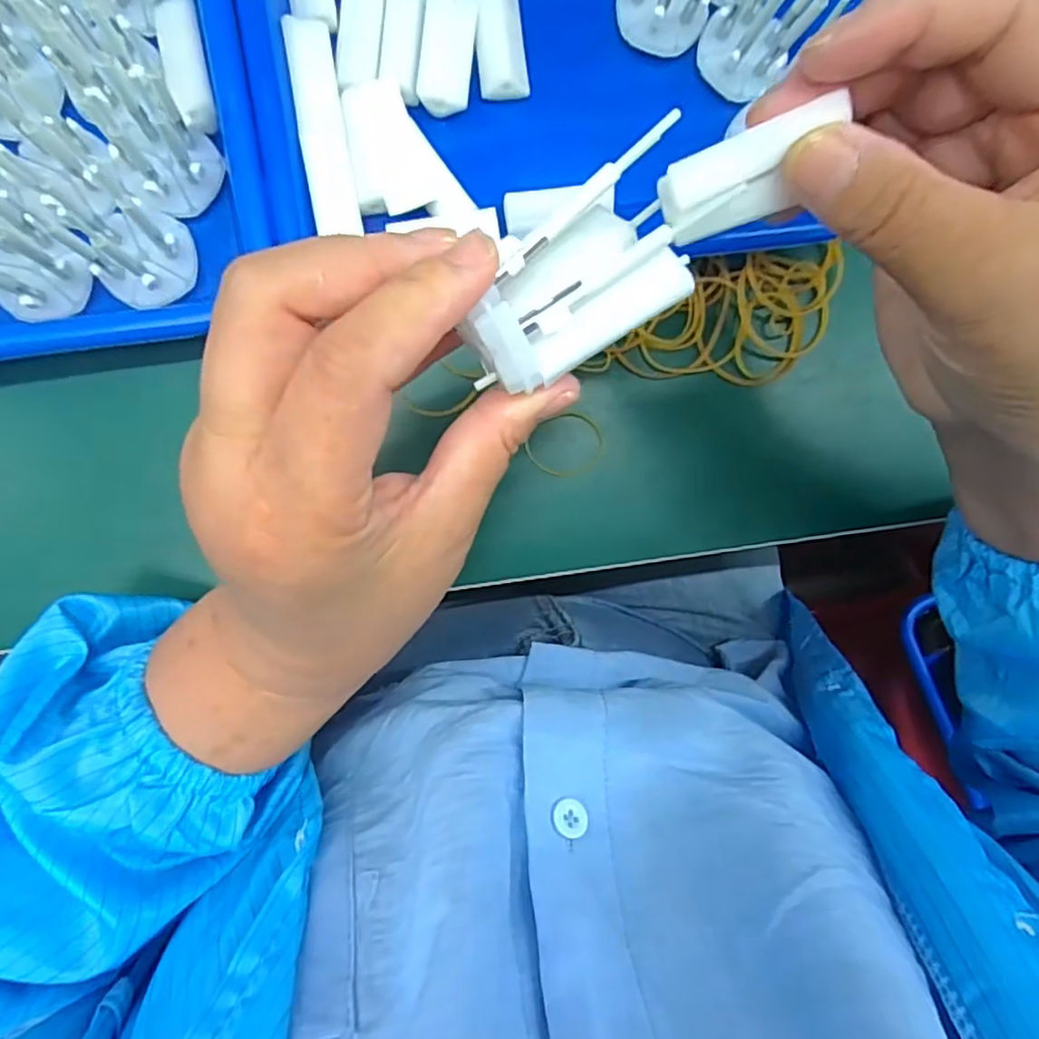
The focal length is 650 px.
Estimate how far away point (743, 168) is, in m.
0.159
